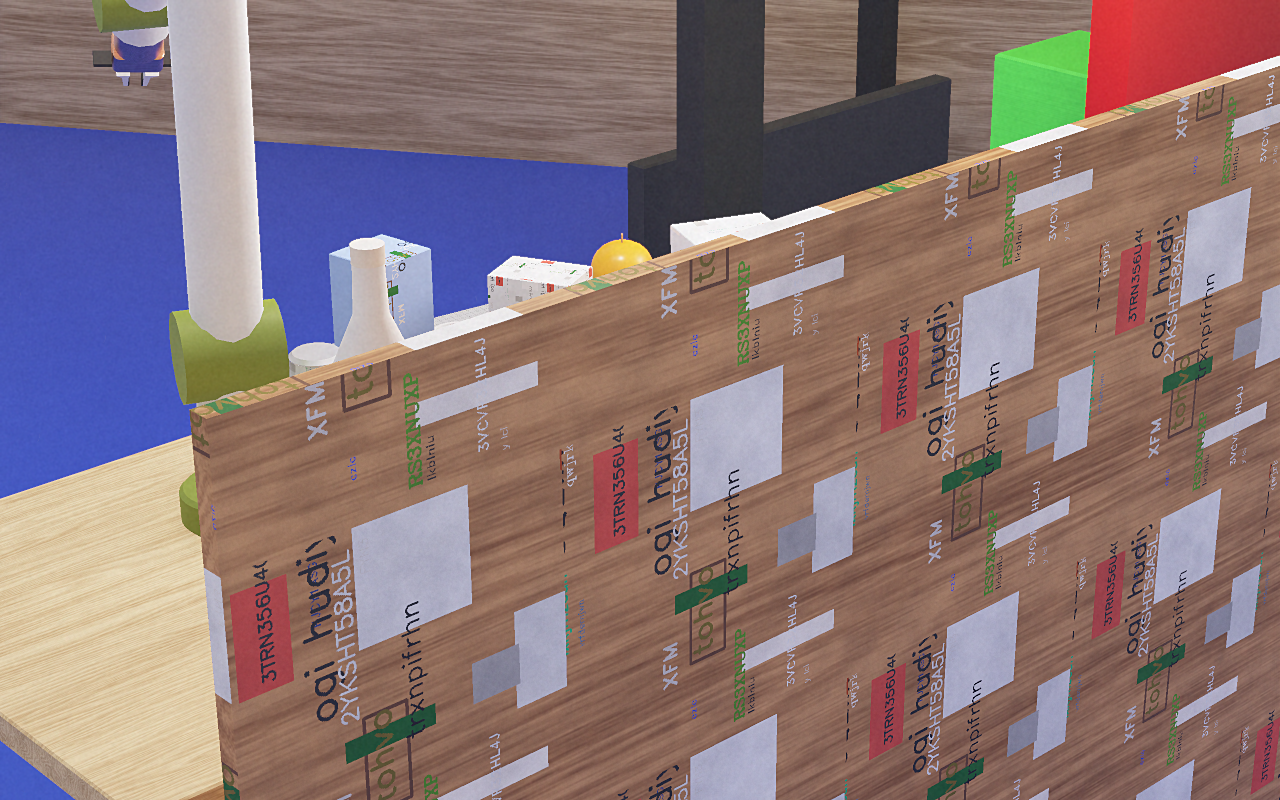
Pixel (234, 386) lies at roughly 2.1 metres from the camera.
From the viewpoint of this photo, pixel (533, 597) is 1.7 metres away.
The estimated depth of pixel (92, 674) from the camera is 2.0 metres.
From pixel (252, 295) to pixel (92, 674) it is 0.4 metres.
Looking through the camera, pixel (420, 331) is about 2.3 metres away.
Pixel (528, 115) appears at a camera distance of 5.3 metres.
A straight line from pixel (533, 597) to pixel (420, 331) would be 0.6 metres long.
